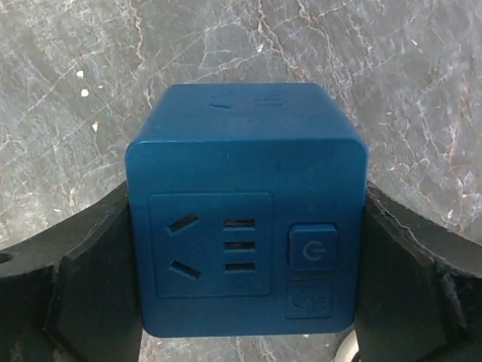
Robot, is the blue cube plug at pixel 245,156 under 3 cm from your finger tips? no
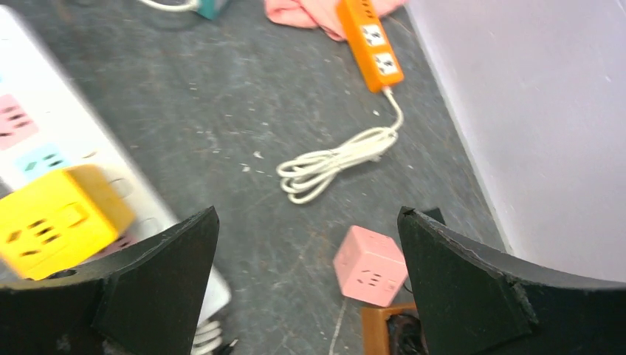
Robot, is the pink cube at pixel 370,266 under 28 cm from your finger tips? yes
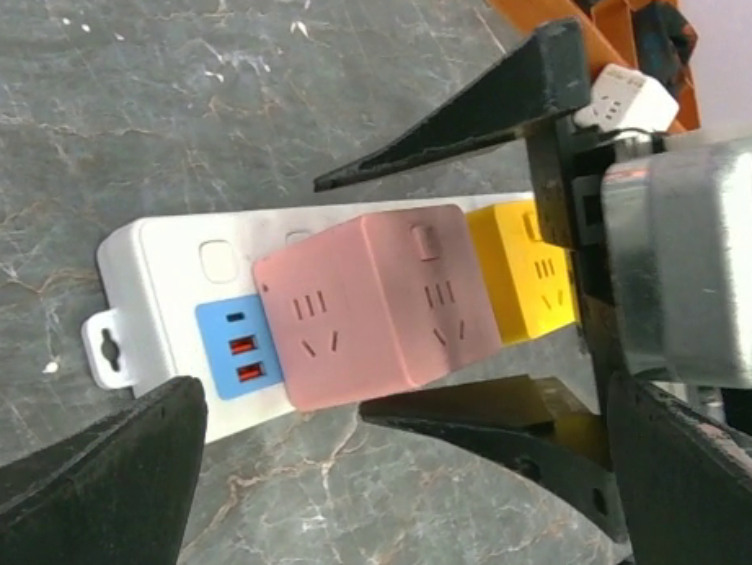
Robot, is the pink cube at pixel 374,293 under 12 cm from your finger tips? yes
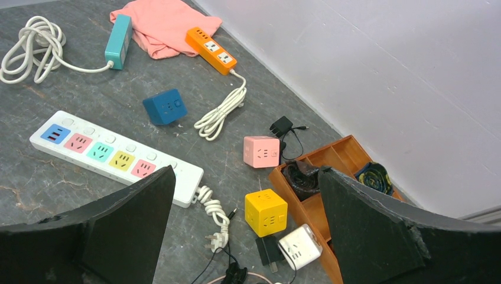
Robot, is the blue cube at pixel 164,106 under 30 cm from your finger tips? no
